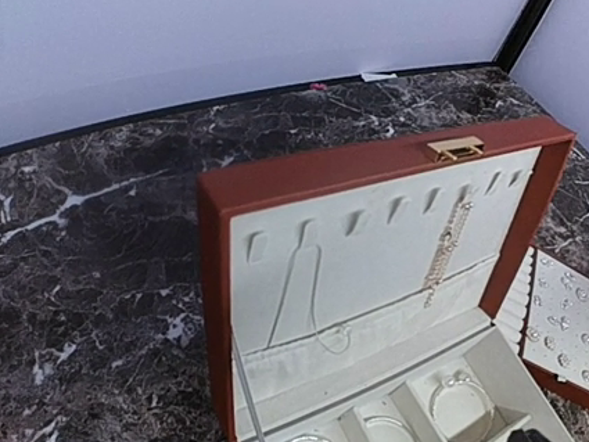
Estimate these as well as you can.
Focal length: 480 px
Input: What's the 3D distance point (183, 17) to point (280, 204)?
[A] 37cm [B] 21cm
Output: A
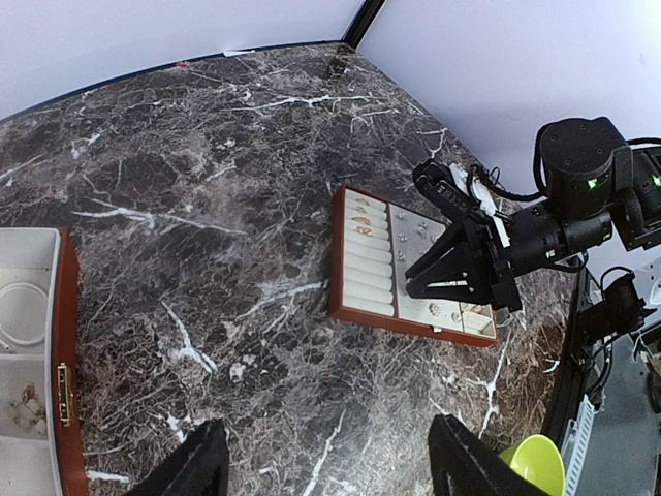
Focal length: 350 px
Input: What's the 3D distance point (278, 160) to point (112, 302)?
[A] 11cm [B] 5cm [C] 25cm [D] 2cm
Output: C
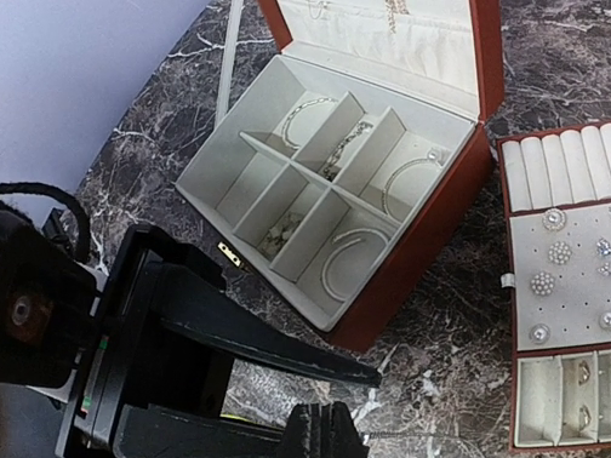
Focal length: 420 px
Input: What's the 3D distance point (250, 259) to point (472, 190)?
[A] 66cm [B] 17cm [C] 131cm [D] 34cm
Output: B
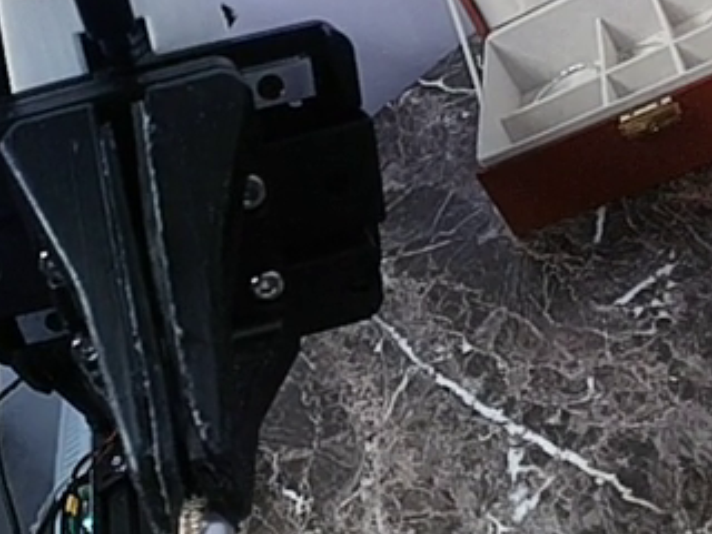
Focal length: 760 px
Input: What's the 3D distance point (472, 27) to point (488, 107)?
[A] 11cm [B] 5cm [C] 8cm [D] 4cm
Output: A
